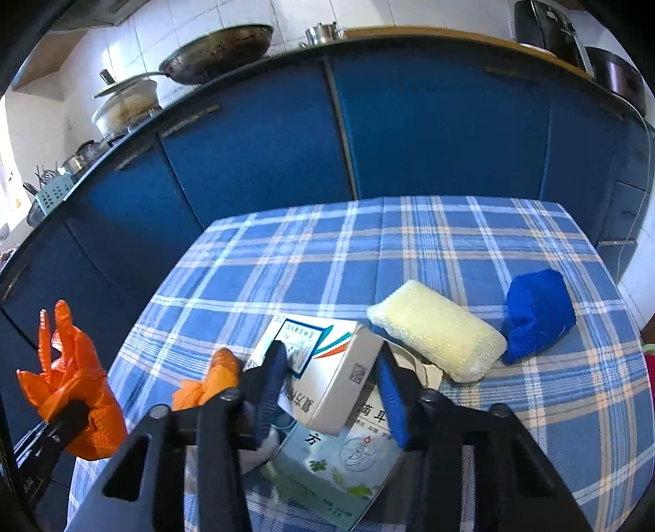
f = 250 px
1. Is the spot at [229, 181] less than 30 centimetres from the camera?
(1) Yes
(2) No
(2)
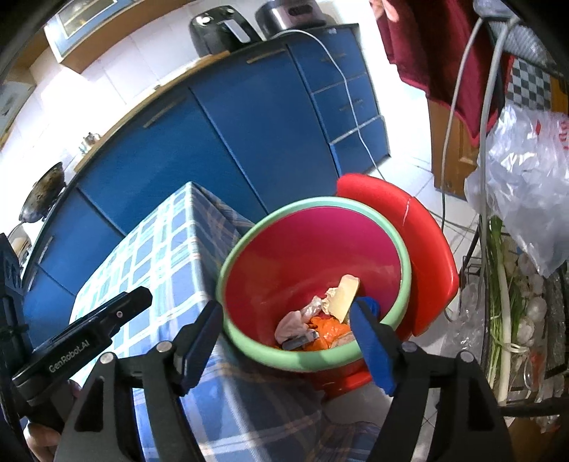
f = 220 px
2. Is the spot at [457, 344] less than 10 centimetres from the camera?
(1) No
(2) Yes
(1)
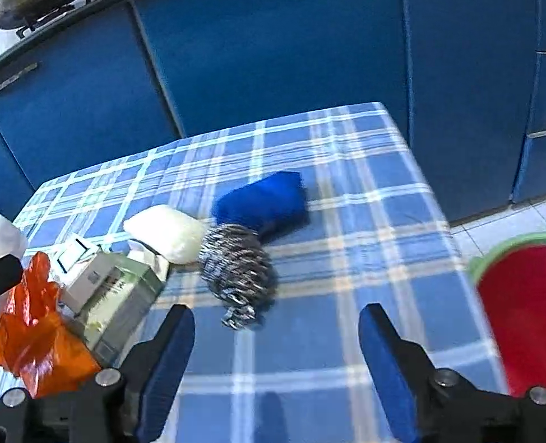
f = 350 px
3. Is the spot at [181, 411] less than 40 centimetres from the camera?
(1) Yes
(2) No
(1)
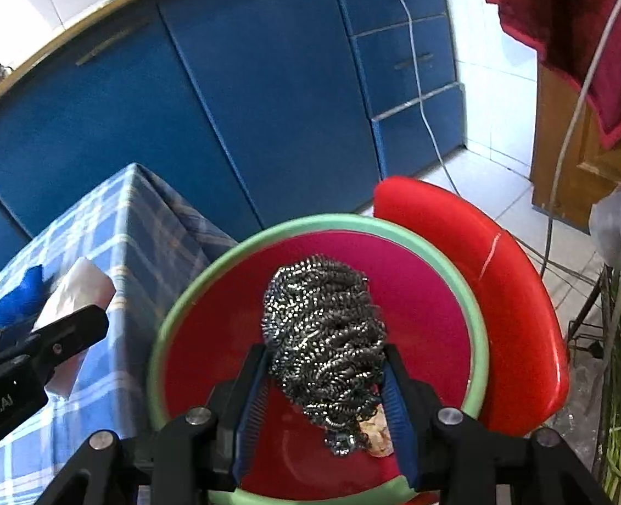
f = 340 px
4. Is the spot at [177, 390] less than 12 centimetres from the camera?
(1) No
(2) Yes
(1)
